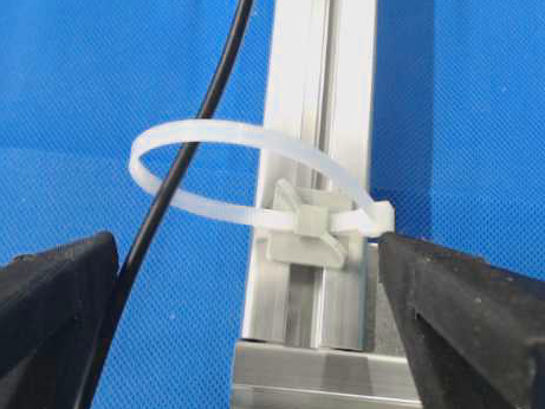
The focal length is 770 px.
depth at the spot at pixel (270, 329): 18.4 centimeters.
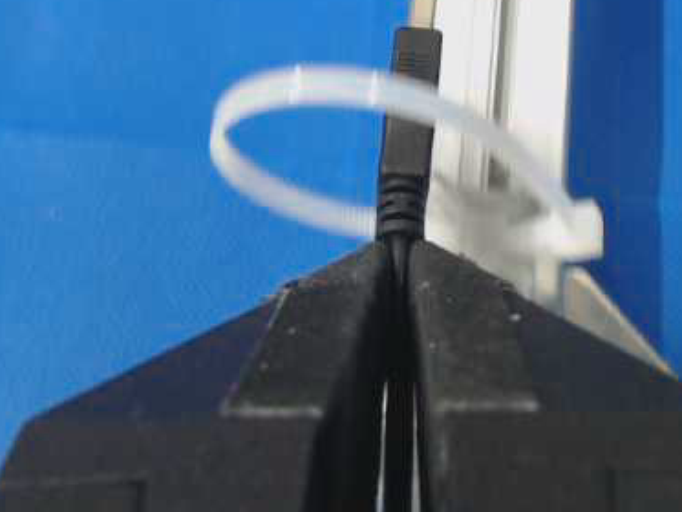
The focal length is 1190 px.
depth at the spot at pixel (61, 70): 25.0 centimeters.
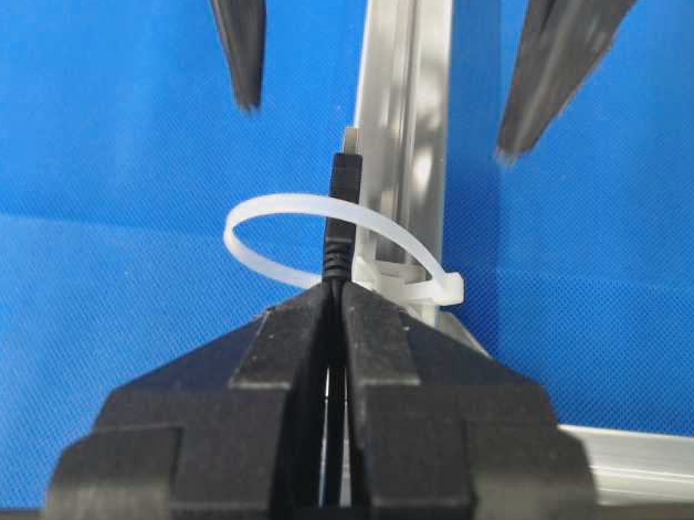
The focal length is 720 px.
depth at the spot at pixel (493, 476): 6.8 centimeters.
